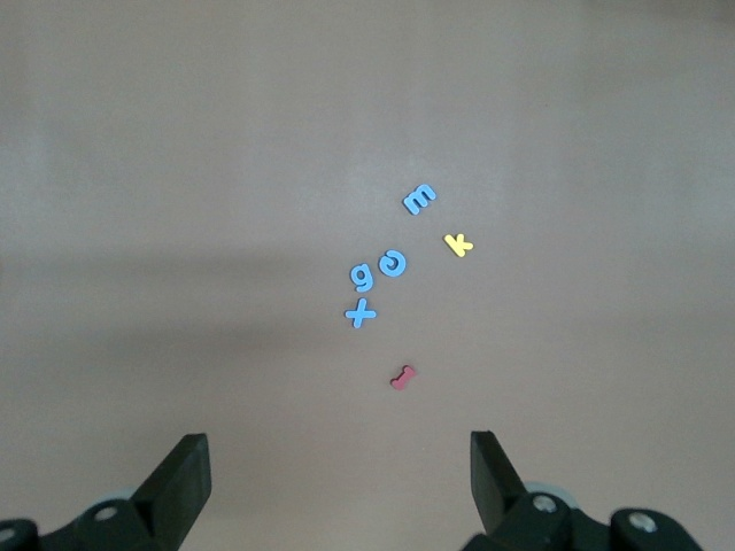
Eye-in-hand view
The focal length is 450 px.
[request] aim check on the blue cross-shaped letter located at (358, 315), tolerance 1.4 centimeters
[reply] no
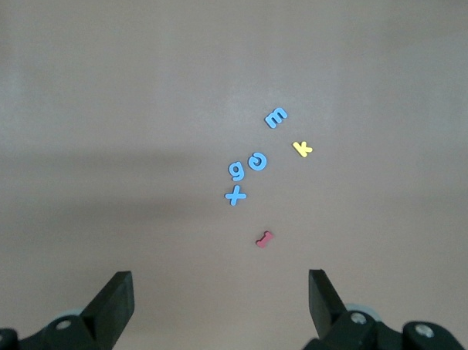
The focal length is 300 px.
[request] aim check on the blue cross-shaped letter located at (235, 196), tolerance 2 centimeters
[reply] no
